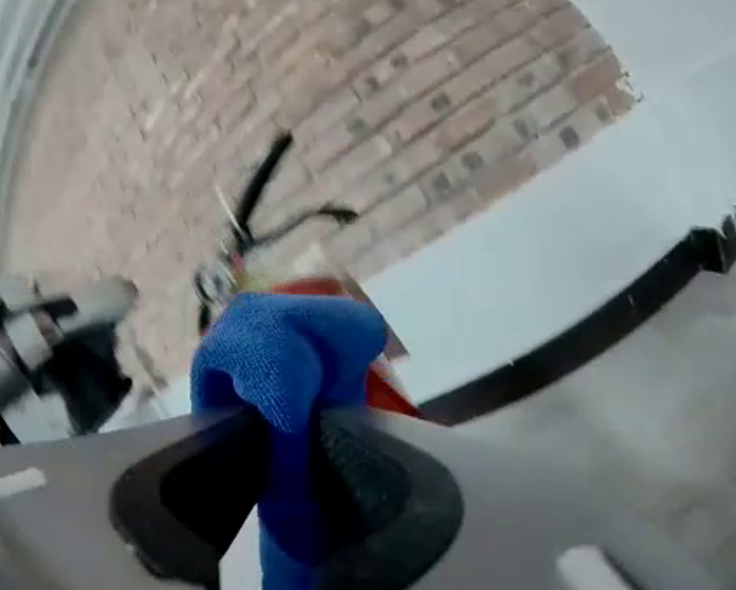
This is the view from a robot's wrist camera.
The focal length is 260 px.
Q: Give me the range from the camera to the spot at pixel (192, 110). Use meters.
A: That's 0.471 meters.
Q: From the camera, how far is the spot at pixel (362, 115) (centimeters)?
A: The depth is 44.7 centimeters.
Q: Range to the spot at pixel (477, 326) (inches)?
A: Roughly 19.2 inches.
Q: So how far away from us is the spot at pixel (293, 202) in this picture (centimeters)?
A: Around 51.2 centimeters.
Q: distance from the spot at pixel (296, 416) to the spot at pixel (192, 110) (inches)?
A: They're about 29.9 inches apart.
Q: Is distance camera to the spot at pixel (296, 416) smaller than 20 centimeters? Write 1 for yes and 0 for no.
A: 1
